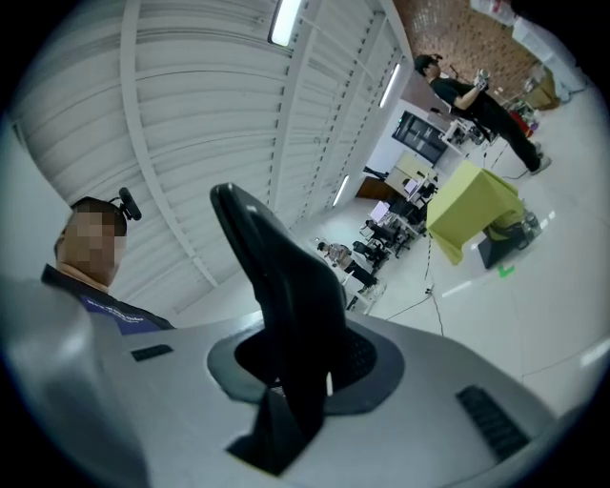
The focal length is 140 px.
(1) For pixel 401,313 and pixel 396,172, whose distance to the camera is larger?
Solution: Pixel 396,172.
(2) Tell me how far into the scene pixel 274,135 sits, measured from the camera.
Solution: 6.0 ft.
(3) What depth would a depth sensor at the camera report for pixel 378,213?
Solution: 13.6 ft.
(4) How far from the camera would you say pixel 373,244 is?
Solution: 13.9 ft.
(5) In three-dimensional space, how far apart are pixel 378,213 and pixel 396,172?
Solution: 10.7 ft.
